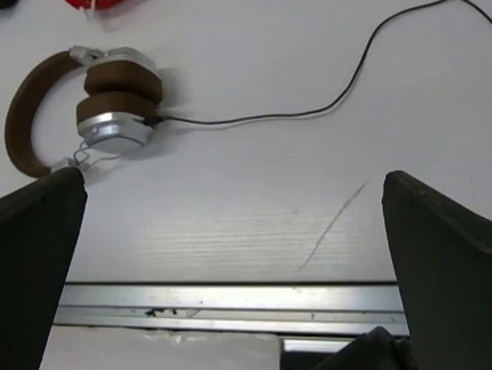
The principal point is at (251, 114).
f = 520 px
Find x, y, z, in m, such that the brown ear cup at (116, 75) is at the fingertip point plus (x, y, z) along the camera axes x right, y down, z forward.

[-0.128, -0.059, 0.371]

